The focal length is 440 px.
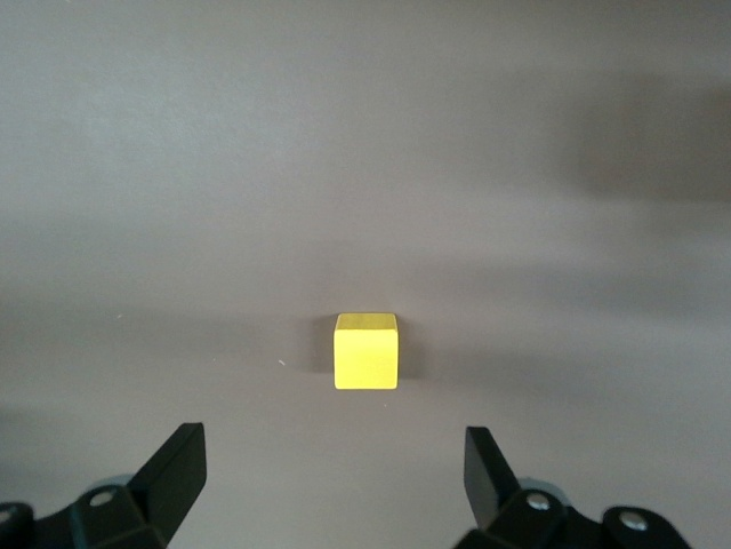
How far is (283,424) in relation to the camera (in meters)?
0.413

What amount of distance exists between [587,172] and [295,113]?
245 millimetres

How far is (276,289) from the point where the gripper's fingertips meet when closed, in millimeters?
238

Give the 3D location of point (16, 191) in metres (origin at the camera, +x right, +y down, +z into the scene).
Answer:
(-0.298, -0.072, 0.370)

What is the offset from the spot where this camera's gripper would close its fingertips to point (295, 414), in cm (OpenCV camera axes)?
(-5.7, 6.9, 24.7)

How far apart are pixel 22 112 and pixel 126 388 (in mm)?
249

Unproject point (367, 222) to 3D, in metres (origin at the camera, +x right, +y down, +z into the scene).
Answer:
(-0.001, -0.045, 0.374)

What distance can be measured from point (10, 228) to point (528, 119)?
0.446 metres

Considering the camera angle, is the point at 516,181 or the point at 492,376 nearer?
the point at 516,181

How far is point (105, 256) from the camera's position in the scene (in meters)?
0.381

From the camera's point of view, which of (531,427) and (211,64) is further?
(531,427)

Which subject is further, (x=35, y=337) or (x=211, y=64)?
(x=35, y=337)

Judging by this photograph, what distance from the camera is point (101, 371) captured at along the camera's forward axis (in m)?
0.403

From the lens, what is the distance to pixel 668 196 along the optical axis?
14.43 inches

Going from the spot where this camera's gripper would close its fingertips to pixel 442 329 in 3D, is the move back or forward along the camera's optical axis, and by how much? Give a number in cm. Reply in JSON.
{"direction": "forward", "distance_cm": 22.9}

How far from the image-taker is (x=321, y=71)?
0.349m

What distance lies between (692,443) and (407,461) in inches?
10.61

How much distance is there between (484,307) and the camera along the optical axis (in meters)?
0.388

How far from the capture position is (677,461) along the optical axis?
41.6 centimetres

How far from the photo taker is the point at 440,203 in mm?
370

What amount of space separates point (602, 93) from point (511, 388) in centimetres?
26.0

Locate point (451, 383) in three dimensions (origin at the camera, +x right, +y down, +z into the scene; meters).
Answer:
(0.076, 0.098, 0.403)

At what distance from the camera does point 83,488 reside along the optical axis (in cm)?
42.9

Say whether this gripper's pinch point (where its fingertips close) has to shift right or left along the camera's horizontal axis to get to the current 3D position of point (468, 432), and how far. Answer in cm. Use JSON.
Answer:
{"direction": "right", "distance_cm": 4.3}

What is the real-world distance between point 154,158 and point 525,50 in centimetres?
31.2
